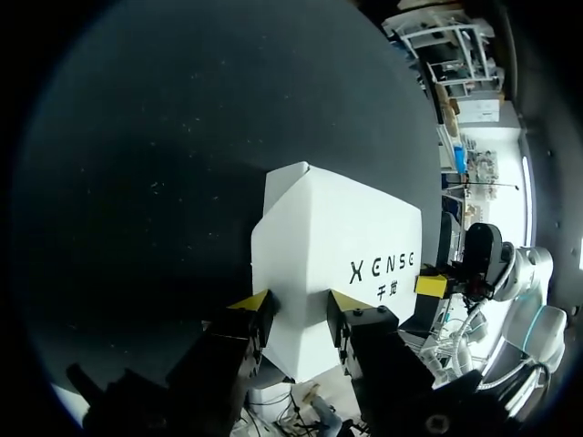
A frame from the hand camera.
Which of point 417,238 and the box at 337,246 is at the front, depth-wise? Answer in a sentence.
Of the two, point 417,238 and the box at 337,246, the one nearest the camera is the box at 337,246.

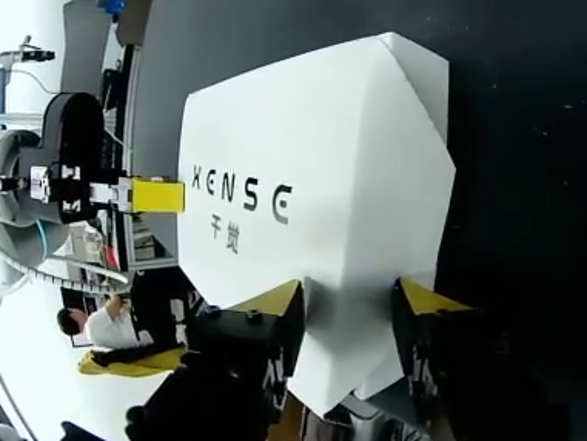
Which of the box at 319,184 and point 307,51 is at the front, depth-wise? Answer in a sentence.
Of the two, the box at 319,184 and point 307,51, the one nearest the camera is the box at 319,184.

